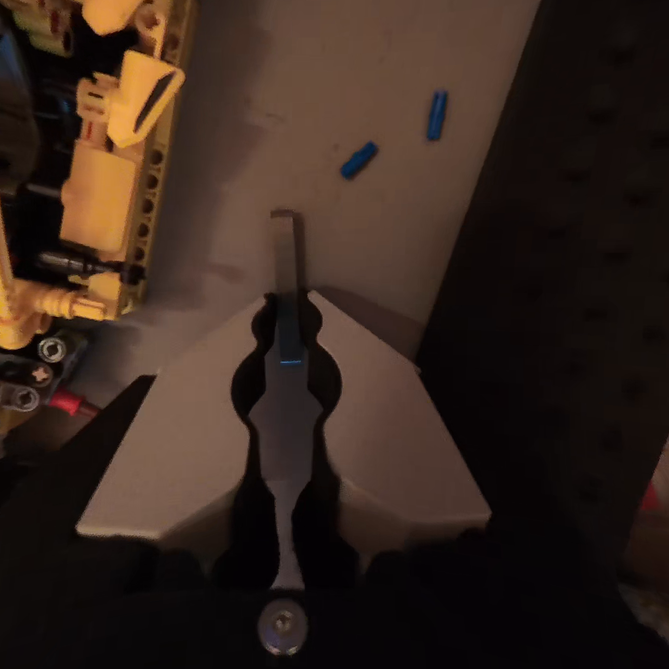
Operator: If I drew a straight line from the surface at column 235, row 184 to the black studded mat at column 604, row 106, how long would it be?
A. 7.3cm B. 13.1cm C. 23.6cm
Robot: B. 13.1cm
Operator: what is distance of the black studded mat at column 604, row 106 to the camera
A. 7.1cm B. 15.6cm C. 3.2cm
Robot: B. 15.6cm
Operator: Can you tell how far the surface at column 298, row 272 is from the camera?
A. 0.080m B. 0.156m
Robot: B. 0.156m
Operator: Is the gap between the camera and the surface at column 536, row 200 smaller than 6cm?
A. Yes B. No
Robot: B. No
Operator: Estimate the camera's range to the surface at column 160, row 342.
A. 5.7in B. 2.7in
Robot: A. 5.7in
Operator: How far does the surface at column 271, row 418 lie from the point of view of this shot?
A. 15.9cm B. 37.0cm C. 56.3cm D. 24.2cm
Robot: A. 15.9cm
